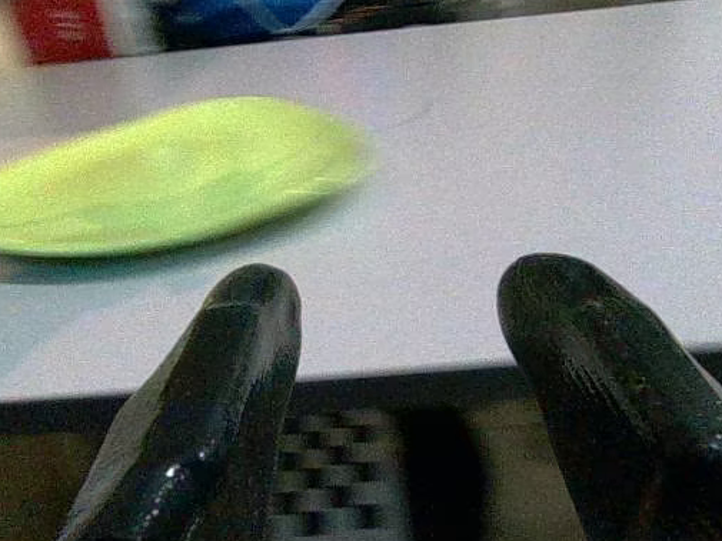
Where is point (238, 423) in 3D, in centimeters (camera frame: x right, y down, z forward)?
(-1.4, 1.7, 6.4)

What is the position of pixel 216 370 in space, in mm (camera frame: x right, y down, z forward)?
(-17, 12, 68)

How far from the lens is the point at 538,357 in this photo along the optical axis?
0.286 feet

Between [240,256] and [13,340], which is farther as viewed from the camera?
[240,256]

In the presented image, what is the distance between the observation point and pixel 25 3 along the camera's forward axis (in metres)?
0.830

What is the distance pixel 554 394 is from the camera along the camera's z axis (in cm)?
8.3

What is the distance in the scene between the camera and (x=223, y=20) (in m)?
0.860

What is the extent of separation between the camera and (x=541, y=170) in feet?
0.957

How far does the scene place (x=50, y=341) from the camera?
0.205 m

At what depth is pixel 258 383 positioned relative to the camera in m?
0.072

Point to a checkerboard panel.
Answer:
[335,517]

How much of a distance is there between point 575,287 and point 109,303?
19.2cm

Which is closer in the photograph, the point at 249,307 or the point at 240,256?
the point at 249,307

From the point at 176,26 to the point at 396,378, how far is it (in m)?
0.851

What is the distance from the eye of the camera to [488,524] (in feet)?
2.536

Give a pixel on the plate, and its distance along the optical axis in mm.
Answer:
(150, 173), 336 mm

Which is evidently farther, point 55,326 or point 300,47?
point 300,47

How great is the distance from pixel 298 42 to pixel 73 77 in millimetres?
285

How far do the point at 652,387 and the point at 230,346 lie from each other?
0.049 m
